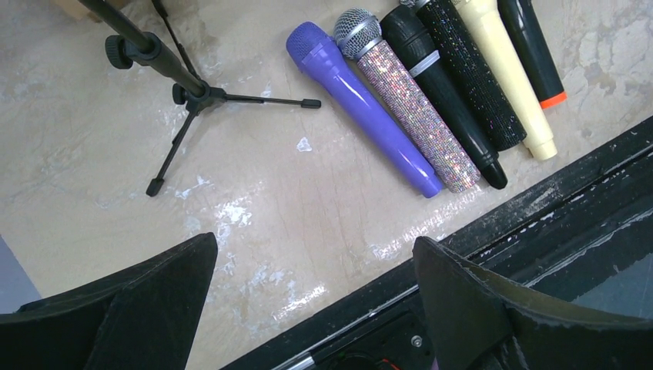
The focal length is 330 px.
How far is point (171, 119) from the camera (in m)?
0.370
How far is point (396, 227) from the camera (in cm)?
39.8
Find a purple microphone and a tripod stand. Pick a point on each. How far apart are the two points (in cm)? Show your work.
Purple microphone: at (311, 48), depth ≈ 33.5 cm
Tripod stand: at (135, 45), depth ≈ 20.6 cm
Difference across the image ≈ 11.5 cm
Depth difference = 33.5 - 20.6 = 12.9 cm
Total distance = sqrt(difference across the image^2 + depth difference^2) = sqrt(11.5^2 + 12.9^2) = 17.3 cm
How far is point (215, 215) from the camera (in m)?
0.379
